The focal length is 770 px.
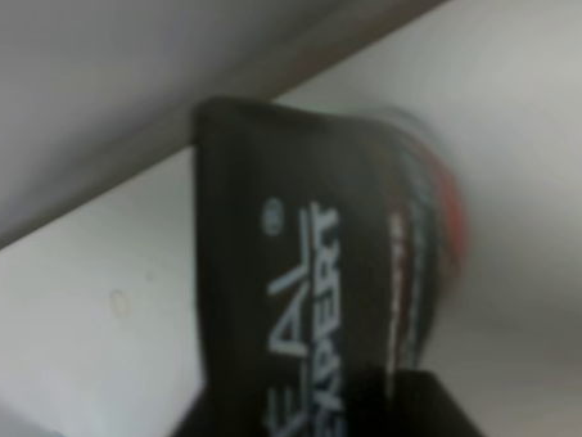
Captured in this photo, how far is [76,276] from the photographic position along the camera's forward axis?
0.271 m

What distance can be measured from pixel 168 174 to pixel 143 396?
79 millimetres

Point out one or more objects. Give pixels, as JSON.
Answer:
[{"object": "black tube", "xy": [284, 314]}]

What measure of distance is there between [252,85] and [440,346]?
0.300ft

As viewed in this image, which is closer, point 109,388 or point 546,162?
point 546,162

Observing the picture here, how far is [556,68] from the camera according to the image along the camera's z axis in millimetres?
172

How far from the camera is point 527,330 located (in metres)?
0.184

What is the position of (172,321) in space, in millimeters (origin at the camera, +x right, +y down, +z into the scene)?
(-38, 33, 249)

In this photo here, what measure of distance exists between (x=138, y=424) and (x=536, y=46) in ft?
0.586

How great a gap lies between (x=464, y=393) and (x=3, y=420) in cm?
19.8

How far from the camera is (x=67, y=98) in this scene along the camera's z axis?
0.201m

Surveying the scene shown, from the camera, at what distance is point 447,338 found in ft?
0.644

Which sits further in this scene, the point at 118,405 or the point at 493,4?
the point at 118,405

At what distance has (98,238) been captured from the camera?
0.262 meters

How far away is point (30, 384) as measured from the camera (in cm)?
29.5

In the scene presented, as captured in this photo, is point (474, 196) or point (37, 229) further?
point (37, 229)

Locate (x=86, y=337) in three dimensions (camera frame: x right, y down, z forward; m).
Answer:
(-0.072, 0.042, 0.273)

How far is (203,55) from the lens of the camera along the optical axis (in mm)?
201
